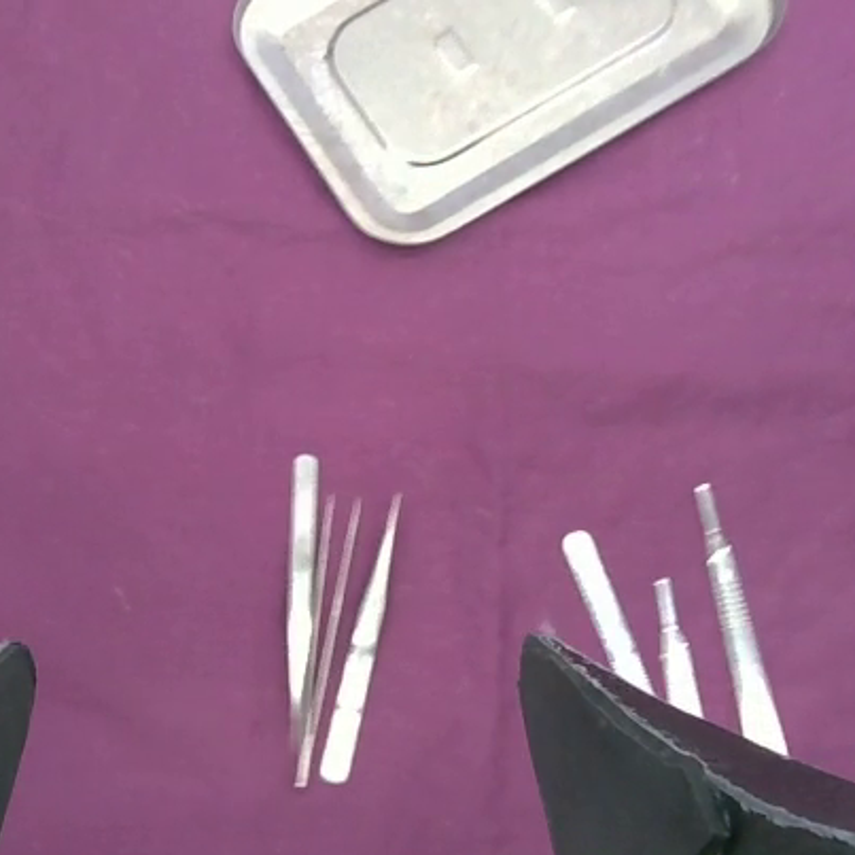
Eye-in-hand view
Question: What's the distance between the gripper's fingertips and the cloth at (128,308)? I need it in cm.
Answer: 29.3cm

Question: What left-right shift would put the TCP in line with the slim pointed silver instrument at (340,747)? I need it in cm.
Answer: 1.6cm to the right

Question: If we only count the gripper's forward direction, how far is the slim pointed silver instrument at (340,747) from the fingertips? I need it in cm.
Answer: 8.8cm

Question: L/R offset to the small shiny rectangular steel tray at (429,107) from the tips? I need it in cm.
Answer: 6.3cm to the right

